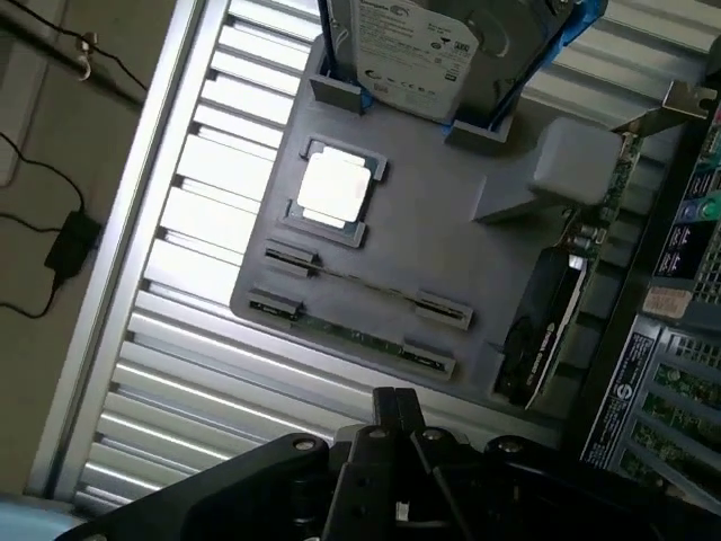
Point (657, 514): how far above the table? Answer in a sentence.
It's 243 millimetres up.
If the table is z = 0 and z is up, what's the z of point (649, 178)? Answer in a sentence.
It's 0 millimetres up.
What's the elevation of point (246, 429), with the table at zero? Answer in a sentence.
Its height is 0 millimetres.
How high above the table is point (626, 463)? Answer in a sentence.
It's 37 millimetres up.
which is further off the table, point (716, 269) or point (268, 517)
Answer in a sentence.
It's point (268, 517).
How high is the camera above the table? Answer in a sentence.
It's 320 millimetres up.
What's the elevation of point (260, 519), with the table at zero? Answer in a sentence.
Its height is 230 millimetres.
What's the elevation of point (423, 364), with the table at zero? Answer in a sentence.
Its height is 28 millimetres.
